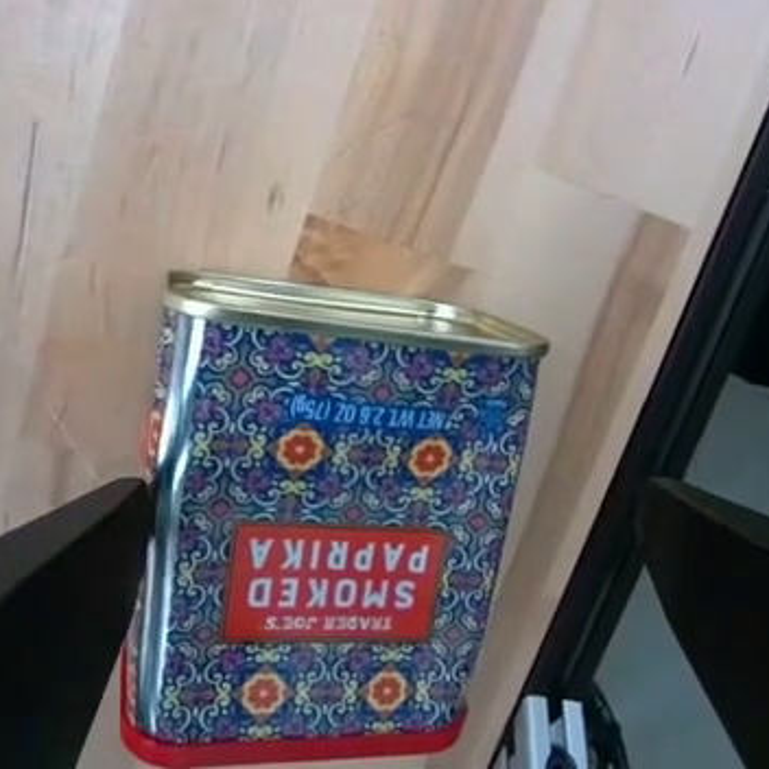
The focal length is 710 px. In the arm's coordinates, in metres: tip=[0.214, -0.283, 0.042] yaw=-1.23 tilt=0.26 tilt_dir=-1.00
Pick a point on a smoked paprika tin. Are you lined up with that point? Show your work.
Smoked paprika tin: at (330, 538)
Spot straight below the gripper: (387, 487)
Gap right in the image ≈ -0.010 m
Gap up in the image ≈ -0.007 m
Image right, in the arm's axes = (cos(yaw), sin(yaw)) = (cos(-1.23), sin(-1.23)) = (0.334, -0.942)
Image up, in the arm's axes = (-sin(yaw), cos(yaw)) = (0.942, 0.334)
Move = gap right × image right + gap up × image up = -0.010 × (0.334, -0.942) + (-0.007) × (0.942, 0.334) = (-0.010, 0.007) m
New position = tip + move = (0.214, -0.283) + (-0.010, 0.007) = (0.204, -0.276) m
Length of the move = √((-0.010)² + 0.007²) = 0.012 m
Lined up (within 0.02 m)? 0.012 < 0.02, so yes
